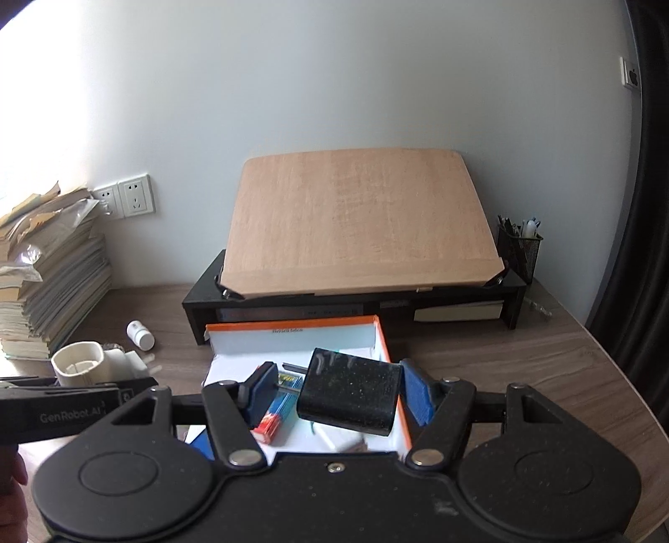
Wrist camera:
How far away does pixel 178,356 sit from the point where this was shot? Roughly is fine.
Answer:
402 millimetres
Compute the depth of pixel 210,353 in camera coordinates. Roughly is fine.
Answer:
406 millimetres
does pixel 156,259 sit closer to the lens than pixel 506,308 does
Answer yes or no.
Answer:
No
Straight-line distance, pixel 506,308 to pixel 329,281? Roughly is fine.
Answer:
267 millimetres
